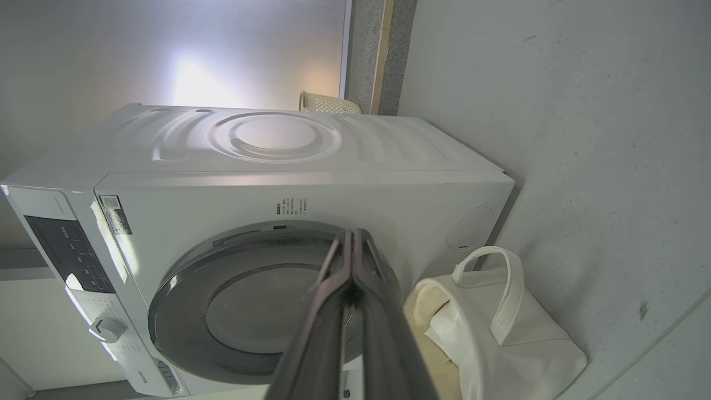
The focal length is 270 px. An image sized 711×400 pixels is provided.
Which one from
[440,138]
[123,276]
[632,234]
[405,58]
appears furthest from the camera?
[405,58]

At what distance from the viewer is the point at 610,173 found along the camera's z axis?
1.307ft

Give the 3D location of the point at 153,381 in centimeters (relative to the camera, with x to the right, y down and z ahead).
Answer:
(-47.2, 43.3, 62.4)

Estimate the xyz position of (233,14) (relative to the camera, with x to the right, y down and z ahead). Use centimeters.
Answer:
(-49.3, -76.4, 111.1)

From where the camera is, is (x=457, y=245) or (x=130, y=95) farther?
(x=130, y=95)

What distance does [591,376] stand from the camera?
41.5 centimetres

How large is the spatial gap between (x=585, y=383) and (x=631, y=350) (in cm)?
10.4

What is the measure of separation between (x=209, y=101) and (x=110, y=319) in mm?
1014

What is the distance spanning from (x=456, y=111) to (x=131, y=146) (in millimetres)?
752

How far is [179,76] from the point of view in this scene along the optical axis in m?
1.161

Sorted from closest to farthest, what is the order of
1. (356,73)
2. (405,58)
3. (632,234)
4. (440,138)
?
(632,234), (440,138), (405,58), (356,73)

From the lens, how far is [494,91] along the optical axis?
627mm

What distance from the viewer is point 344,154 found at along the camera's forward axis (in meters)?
0.521

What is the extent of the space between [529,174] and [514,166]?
4.2cm

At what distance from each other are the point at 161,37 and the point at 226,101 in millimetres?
334

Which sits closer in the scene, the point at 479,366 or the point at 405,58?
the point at 479,366

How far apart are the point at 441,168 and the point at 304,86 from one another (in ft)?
3.318

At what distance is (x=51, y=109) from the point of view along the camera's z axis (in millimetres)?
1083

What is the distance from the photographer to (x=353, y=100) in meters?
1.253

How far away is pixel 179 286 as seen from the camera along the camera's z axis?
42.4 centimetres

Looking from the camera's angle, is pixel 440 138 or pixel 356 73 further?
pixel 356 73

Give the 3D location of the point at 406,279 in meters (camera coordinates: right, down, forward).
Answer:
(0.120, 0.182, 0.616)

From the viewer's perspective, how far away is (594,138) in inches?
16.59
